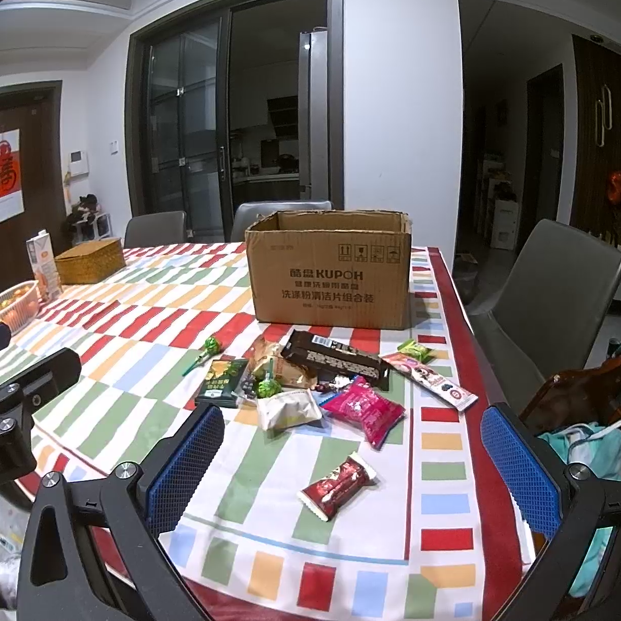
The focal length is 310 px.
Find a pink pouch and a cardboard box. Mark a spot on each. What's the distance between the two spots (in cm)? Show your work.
Pink pouch: pixel (358, 404), depth ≈ 29.3 cm
Cardboard box: pixel (318, 266), depth ≈ 42.6 cm
Difference in the image plane ≈ 15.9 cm
Depth difference = 42.6 - 29.3 = 13.3 cm
Straight-line distance = sqrt(difference in the image plane^2 + depth difference^2) = sqrt(15.9^2 + 13.3^2) = 20.7 cm
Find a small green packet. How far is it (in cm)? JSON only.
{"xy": [222, 377], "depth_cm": 34.7}
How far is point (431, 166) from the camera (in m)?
1.41
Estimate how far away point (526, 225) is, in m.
3.09
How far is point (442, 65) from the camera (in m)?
1.14
